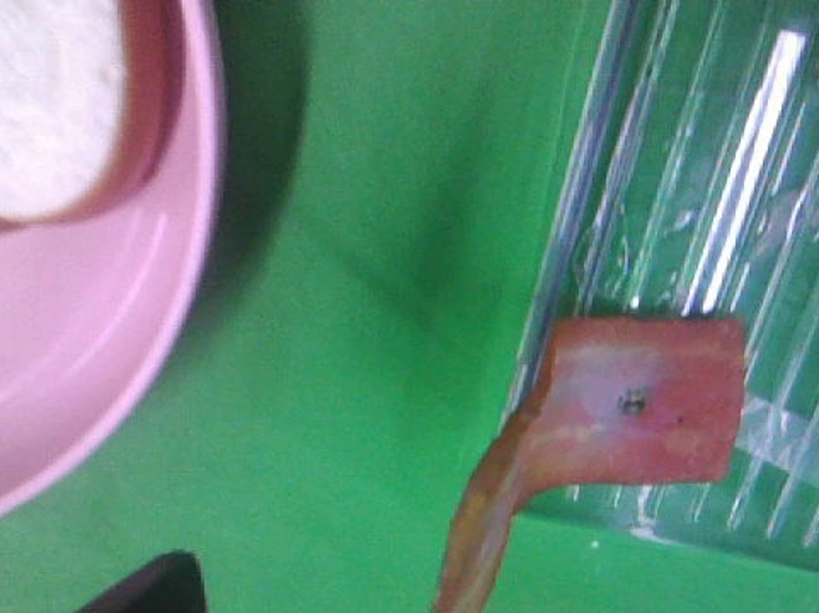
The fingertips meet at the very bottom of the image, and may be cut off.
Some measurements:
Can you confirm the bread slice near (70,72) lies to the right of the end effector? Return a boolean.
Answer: False
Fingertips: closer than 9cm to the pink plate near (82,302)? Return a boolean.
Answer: False
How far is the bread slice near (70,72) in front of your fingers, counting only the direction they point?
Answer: 6.7cm
